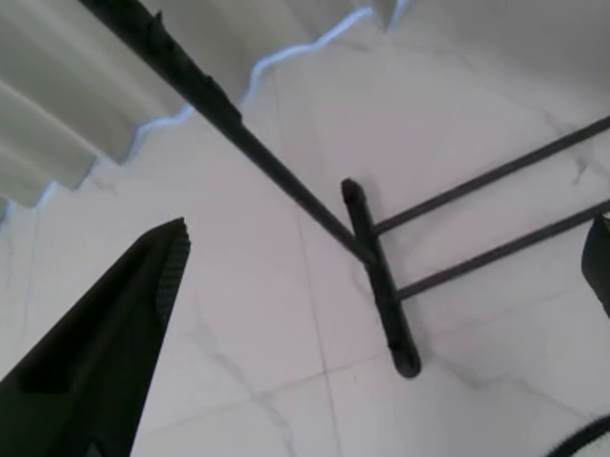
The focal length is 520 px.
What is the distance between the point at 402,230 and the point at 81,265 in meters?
0.87

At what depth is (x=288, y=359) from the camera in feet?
3.18

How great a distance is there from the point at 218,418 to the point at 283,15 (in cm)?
91.6

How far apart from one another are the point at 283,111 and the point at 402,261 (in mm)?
528

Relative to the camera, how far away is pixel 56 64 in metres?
1.29

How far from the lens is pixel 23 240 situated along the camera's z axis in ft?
5.14

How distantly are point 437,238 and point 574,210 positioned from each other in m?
0.23

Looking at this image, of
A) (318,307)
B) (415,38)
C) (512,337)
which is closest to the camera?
(512,337)

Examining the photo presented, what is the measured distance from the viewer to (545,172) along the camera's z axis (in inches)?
34.54

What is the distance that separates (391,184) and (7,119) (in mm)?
969

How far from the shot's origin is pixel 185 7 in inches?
45.77

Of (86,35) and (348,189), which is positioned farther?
(86,35)

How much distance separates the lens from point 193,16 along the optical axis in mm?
1184

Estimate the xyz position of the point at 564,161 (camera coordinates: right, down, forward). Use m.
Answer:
(0.452, -0.117, 0.870)

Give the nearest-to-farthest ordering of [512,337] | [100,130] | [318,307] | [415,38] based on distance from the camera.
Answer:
[512,337] < [318,307] < [415,38] < [100,130]

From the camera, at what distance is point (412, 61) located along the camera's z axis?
1.14m

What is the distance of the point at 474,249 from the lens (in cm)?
88.2

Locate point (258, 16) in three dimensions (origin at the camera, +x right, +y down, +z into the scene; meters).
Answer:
(-0.108, -0.503, 1.259)

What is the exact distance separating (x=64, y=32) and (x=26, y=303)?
0.71 meters

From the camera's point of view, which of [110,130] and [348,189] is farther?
[110,130]

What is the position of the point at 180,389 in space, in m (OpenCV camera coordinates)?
(-0.251, 0.330, 1.061)

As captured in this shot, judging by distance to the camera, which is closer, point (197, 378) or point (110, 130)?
point (197, 378)

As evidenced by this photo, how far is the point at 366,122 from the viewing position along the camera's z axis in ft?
3.71
